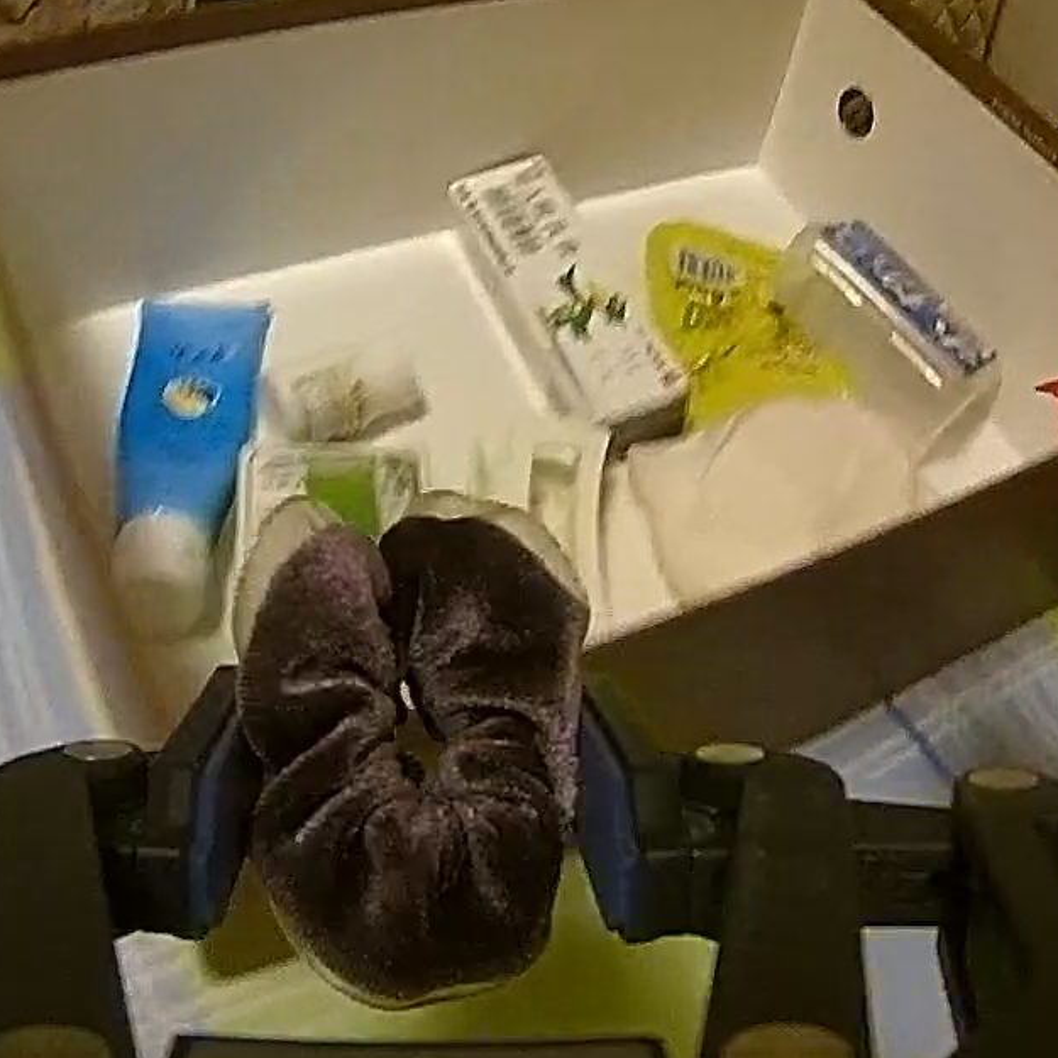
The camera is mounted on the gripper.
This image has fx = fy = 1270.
### Pushing the dark scrunchie in a straight line until it touches the yellow packet at (737, 344): which way does the dark scrunchie travel in the camera's view, left or right?
Right

### For a time-of-flight sensor at the lens, would the yellow packet at (737, 344) or the dark scrunchie return its echo later? Answer the yellow packet at (737, 344) or the dark scrunchie.
The yellow packet

### To get the yellow packet at (737, 344) sliding away from the dark scrunchie, which side of it do I hit, left or right, camera view?
Left

### In a depth image where larger numbers mean farther from the camera, which would have the smaller value, the yellow packet at (737, 344) or the dark scrunchie?
The dark scrunchie

